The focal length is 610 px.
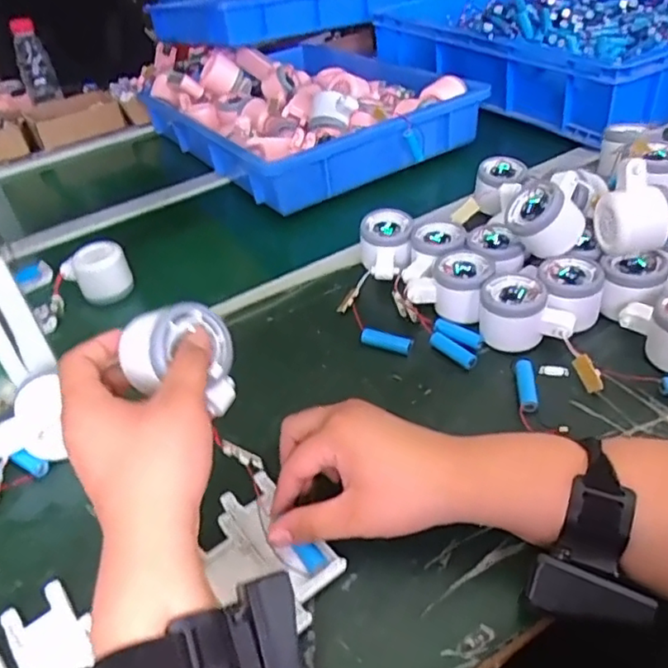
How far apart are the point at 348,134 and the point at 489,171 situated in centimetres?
19.9

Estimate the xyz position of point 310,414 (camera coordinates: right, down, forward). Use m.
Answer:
(-0.017, 0.058, 0.447)

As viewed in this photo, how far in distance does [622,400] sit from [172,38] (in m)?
1.090

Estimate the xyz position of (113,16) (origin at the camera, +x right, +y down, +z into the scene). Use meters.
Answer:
(-0.509, -0.734, 1.402)

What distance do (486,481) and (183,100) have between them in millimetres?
861

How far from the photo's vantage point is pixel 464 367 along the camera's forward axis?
1.795 ft

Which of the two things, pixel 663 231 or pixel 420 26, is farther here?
pixel 420 26

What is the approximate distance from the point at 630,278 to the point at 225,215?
23.07 inches

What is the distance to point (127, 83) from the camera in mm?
1187

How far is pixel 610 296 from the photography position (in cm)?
55.7

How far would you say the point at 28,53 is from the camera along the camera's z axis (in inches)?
44.93

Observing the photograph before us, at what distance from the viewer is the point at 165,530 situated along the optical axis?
0.313 m

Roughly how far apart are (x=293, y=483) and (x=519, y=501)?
0.150 meters

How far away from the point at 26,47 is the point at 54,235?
53.7 cm

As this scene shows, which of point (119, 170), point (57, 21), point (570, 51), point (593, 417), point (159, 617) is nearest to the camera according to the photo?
point (159, 617)

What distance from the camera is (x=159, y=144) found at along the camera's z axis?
114.4cm

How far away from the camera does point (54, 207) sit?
1.132 metres

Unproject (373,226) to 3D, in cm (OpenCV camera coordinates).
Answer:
(4.3, -11.7, 66.5)

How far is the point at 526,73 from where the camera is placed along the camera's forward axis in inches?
34.80

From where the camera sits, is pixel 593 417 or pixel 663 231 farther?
pixel 663 231

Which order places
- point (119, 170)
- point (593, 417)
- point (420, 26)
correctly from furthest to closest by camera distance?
point (119, 170) → point (420, 26) → point (593, 417)

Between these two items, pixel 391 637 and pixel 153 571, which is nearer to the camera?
pixel 153 571

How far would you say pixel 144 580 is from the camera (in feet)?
0.981
